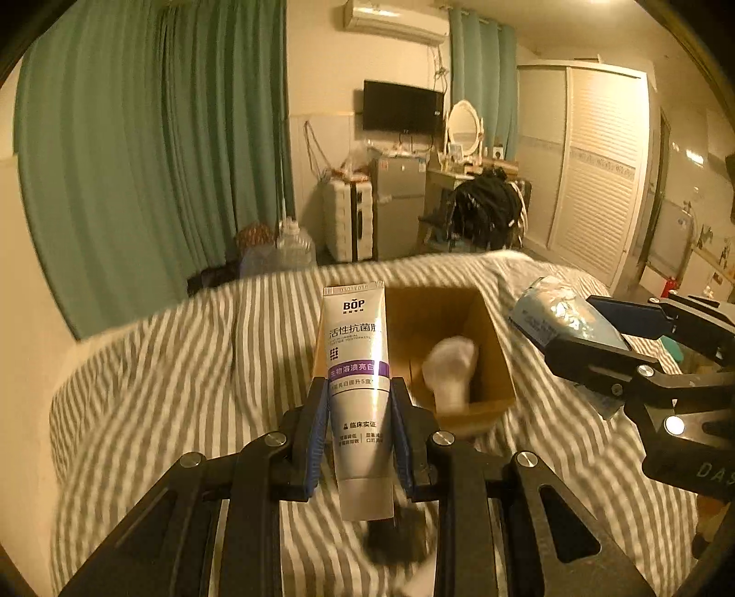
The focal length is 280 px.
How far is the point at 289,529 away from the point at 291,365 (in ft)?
0.774

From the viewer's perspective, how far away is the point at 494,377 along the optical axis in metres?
0.312

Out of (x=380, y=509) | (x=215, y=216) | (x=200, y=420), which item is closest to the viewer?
(x=380, y=509)

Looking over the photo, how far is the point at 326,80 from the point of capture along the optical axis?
1561 millimetres

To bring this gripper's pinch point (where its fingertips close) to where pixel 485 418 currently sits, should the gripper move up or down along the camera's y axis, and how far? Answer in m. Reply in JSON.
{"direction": "down", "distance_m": 0.080}

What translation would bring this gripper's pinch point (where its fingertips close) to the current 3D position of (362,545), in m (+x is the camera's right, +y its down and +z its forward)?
(0.006, 0.200, 0.085)

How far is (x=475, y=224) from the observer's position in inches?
53.32

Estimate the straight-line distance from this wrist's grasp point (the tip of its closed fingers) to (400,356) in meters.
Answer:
0.297

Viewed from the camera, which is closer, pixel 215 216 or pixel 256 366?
pixel 256 366

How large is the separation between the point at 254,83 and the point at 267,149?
1.851ft

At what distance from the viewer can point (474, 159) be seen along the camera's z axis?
2.061 m

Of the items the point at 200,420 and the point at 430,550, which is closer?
the point at 430,550

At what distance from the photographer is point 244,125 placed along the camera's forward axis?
164.5 cm

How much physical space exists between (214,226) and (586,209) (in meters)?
3.105

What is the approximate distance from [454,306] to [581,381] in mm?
321

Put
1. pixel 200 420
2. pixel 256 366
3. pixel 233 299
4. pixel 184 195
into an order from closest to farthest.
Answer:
pixel 200 420 → pixel 256 366 → pixel 233 299 → pixel 184 195

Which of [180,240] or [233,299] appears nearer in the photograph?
[233,299]

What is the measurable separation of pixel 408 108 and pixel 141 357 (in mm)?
2370

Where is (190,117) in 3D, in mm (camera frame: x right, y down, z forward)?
(-1202, -1423, 1408)

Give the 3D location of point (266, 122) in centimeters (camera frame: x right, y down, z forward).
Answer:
(-66.9, -143.1, 167.8)

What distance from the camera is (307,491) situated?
6.5 centimetres

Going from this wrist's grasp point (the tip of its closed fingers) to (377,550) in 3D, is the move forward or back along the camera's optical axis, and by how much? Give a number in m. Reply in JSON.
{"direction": "forward", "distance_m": 0.077}

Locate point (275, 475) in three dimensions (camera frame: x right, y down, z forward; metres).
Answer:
(-0.023, 0.045, 0.068)

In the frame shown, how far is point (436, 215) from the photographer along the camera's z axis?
64.02 inches

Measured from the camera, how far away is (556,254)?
2165mm

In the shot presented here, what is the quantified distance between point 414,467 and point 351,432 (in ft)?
0.111

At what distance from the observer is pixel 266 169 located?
189.3 centimetres
